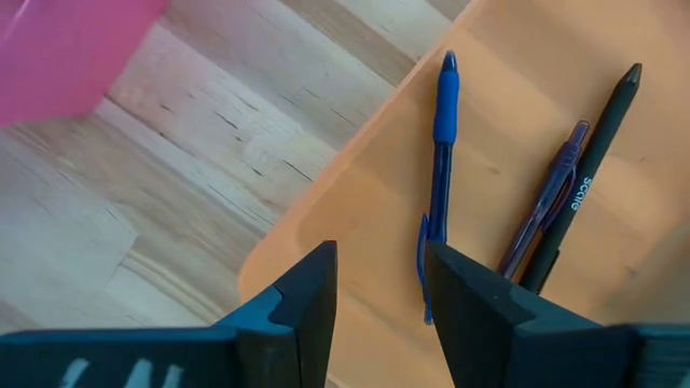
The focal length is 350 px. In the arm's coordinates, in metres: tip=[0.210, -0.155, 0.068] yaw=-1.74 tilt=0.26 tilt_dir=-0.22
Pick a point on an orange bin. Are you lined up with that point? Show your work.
Orange bin: at (356, 205)
Going straight down, the gripper lands at: (370, 213)
Gap right in the image ≈ -0.008 m
Gap up in the image ≈ 0.005 m
Image right, in the arm's axes = (cos(yaw), sin(yaw)) = (cos(-1.74), sin(-1.74)) = (-0.168, -0.986)
Image up, in the arm's axes = (-sin(yaw), cos(yaw)) = (0.986, -0.168)
Move = gap right × image right + gap up × image up = -0.008 × (-0.168, -0.986) + 0.005 × (0.986, -0.168) = (0.006, 0.007) m
New position = tip + move = (0.210, -0.155) + (0.006, 0.007) = (0.216, -0.148) m
Distance to move = √(0.006² + 0.007²) = 0.009 m
Lined up (within 0.02 m)? 0.009 < 0.02, so yes
